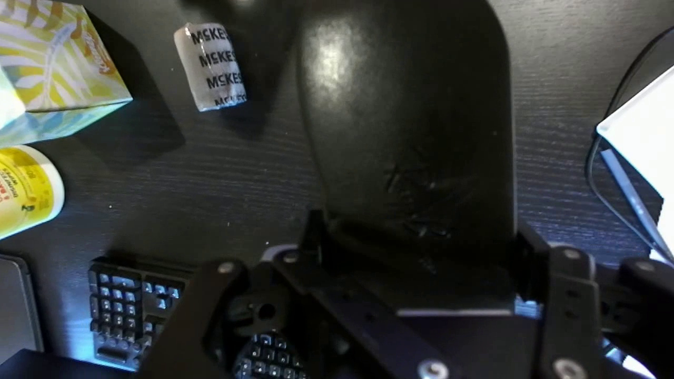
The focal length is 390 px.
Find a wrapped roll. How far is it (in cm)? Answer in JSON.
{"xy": [210, 65], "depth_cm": 36.5}
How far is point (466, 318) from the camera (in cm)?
9.5
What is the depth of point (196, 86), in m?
0.372
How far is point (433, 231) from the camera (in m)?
0.135
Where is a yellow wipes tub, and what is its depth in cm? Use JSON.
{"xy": [27, 192], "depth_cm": 45.6}
